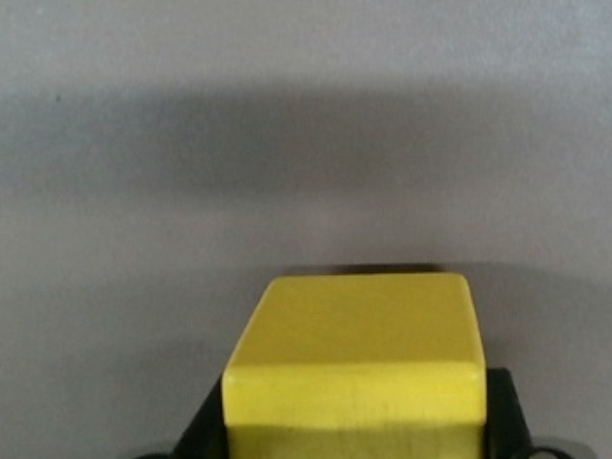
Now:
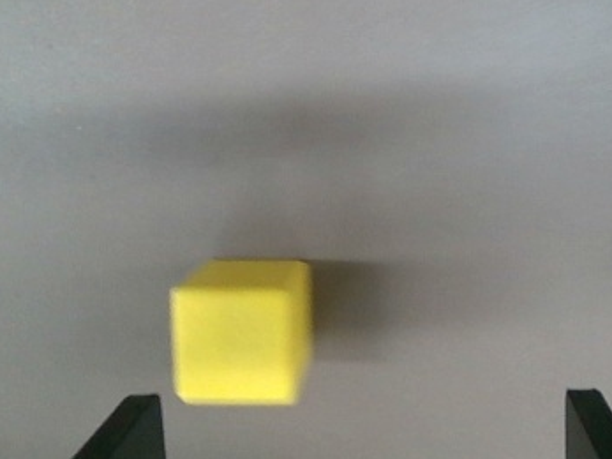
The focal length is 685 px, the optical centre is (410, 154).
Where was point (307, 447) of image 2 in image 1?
out of view
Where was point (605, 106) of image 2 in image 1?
out of view
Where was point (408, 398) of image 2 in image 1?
out of view
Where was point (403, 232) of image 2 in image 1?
[591, 234]
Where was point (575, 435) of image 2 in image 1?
on the gripper
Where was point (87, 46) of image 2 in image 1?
out of view
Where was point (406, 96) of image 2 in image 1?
out of view
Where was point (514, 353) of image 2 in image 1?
out of view
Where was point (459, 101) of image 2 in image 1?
out of view
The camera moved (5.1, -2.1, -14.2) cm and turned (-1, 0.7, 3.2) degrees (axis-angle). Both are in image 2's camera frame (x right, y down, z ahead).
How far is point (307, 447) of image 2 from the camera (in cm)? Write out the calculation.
In image 1: out of view, so can't triangulate
Depth by eye ≈ 34.1 cm
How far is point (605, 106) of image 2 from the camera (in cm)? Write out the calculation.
In image 1: out of view, so can't triangulate
Depth by eye ≈ 31.2 cm
